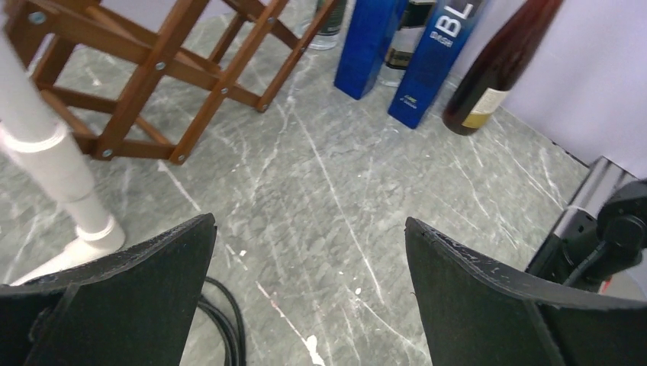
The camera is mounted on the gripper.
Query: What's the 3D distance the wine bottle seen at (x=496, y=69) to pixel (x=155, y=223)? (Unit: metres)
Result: 0.52 metres
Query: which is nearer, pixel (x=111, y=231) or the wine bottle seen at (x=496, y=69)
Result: Pixel (x=111, y=231)
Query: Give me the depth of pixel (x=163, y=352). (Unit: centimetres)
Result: 10 centimetres
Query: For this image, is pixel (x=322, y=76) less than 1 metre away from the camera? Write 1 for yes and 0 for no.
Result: 1
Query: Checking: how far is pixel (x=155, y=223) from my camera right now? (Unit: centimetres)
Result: 39 centimetres
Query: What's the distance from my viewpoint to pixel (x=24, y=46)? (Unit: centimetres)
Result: 22 centimetres
